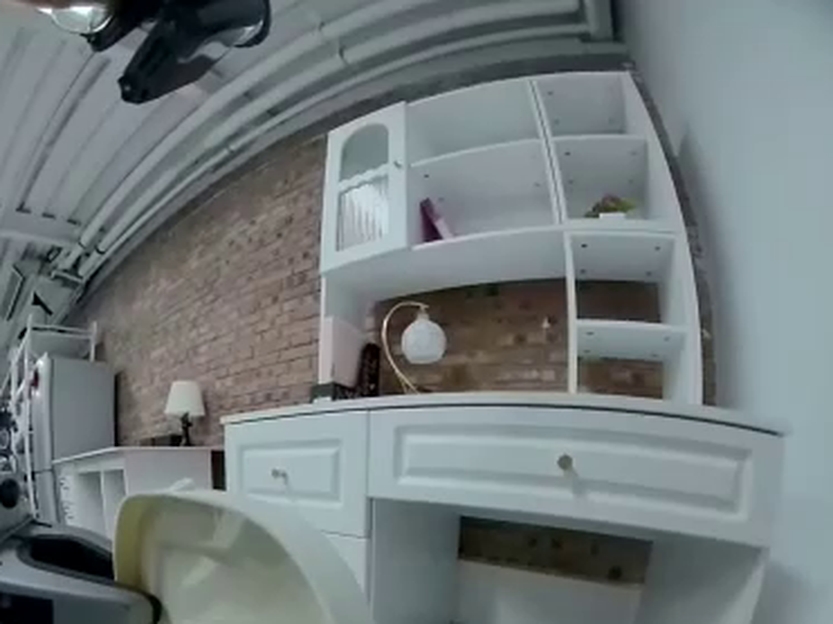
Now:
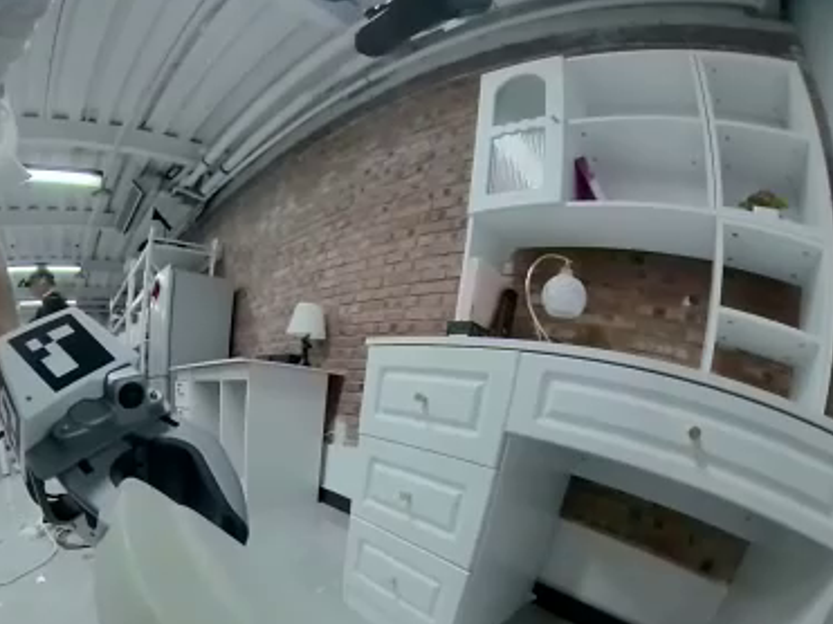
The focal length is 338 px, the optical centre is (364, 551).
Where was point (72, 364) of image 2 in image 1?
moved
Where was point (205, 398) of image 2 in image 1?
[89, 490]
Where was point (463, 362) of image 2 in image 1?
[316, 430]
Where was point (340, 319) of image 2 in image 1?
[217, 394]
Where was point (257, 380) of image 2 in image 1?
[134, 467]
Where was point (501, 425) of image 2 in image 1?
[363, 490]
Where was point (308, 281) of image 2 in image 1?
[184, 358]
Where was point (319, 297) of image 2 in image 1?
[196, 373]
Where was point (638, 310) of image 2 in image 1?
[499, 342]
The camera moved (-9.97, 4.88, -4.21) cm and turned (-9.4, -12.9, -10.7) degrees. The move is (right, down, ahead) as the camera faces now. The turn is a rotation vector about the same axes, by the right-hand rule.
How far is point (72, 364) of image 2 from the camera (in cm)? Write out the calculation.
In image 1: it moved, so can't triangulate
Estimated depth: about 15.4 cm
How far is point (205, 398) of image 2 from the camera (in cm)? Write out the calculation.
In image 1: (89, 490)
Lens distortion: too large to triangulate
Estimated depth: about 200.7 cm
